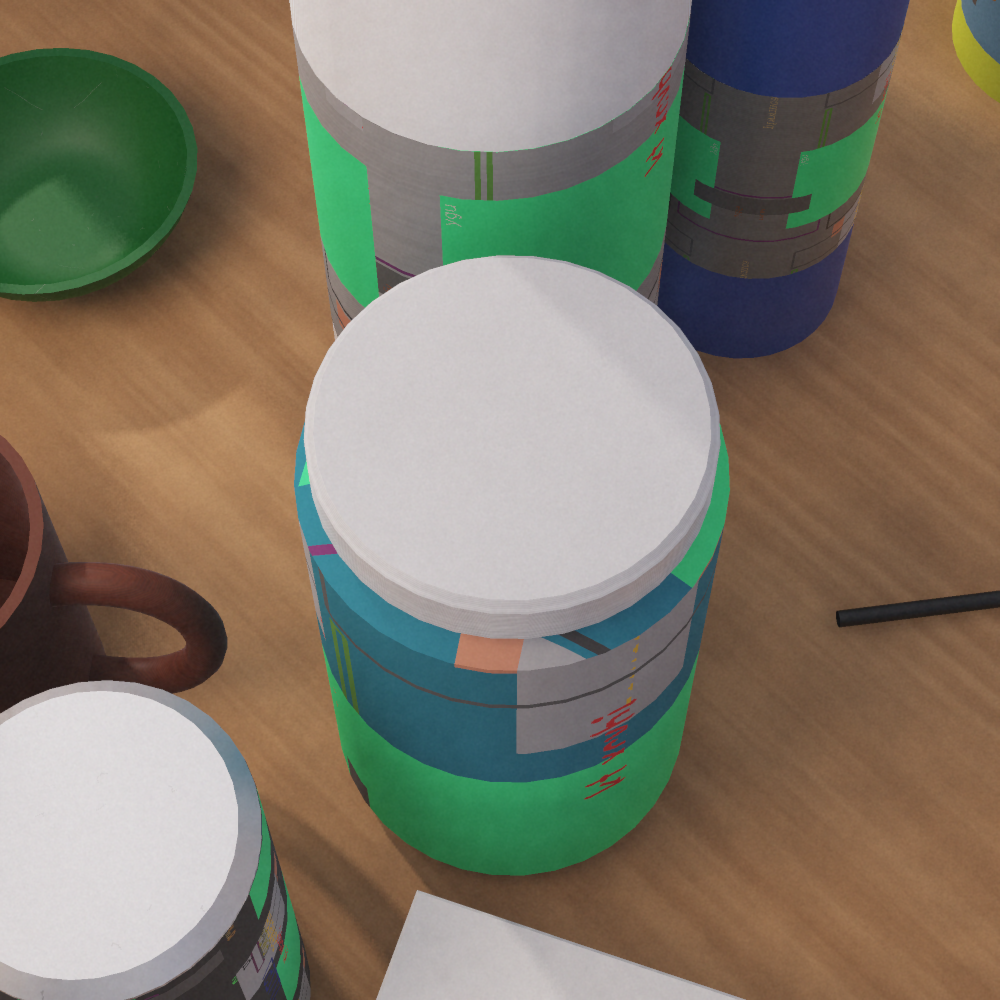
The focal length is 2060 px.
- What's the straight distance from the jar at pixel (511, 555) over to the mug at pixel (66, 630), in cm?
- The distance from the jar at pixel (511, 555) to the mug at pixel (66, 630) is 14.6 cm.
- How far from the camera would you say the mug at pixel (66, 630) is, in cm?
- In this image, the depth of the mug at pixel (66, 630) is roughly 48.8 cm.
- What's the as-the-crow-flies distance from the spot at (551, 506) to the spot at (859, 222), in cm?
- The distance separating the spot at (551, 506) and the spot at (859, 222) is roughly 25.3 cm.
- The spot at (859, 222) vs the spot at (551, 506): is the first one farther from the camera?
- Yes
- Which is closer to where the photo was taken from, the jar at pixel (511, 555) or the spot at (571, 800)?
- Comparing the jar at pixel (511, 555) and the spot at (571, 800), the smaller distance from the camera belongs to the jar at pixel (511, 555).
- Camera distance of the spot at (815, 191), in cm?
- The spot at (815, 191) appears at a camera distance of 52.4 cm.
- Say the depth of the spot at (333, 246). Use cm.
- In camera coordinates, the spot at (333, 246) has a depth of 49.9 cm.
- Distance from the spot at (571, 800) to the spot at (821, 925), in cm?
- Going straight from the spot at (821, 925) to the spot at (571, 800) covers 8.4 cm.
